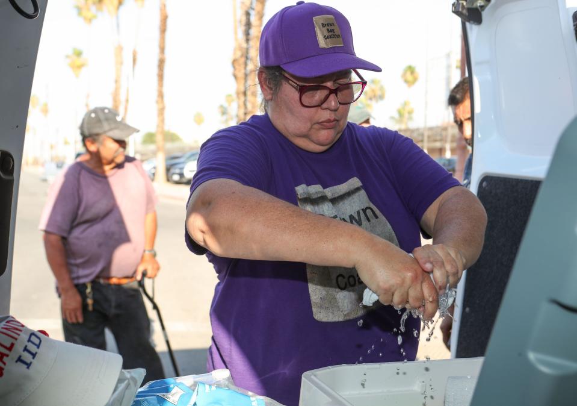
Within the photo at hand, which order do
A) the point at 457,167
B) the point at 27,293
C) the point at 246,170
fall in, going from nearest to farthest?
the point at 246,170, the point at 27,293, the point at 457,167

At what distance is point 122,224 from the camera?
14.5 feet

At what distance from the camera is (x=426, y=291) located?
145 cm

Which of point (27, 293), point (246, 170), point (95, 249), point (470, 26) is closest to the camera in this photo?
point (246, 170)

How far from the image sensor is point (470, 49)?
8.75 ft

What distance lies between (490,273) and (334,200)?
0.91 m

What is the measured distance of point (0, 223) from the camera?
1689 millimetres

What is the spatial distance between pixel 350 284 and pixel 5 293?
3.22ft

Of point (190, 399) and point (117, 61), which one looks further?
point (117, 61)

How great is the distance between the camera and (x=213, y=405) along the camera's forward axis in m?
1.32

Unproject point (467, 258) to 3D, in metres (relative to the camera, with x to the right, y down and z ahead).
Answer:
(0.48, 0.15, 1.74)

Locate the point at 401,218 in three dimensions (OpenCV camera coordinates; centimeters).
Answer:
(37, 5, 210)

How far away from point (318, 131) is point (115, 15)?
34681mm

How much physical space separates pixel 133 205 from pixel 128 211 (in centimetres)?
6

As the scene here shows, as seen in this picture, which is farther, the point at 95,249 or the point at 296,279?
the point at 95,249

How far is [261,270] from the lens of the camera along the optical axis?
1876mm

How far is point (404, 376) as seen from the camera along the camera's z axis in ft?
4.74

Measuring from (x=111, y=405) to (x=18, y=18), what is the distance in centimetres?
98

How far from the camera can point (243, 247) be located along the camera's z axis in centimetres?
153

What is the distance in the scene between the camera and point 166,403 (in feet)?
4.36

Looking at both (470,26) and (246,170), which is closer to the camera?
(246,170)

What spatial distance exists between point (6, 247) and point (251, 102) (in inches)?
701

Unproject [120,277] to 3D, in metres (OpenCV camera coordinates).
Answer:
(-1.12, 0.50, 4.30)
